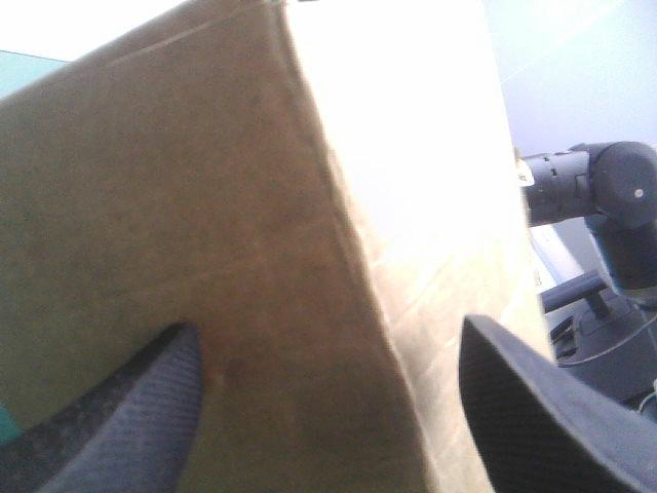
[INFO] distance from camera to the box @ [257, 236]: 11.0 centimeters
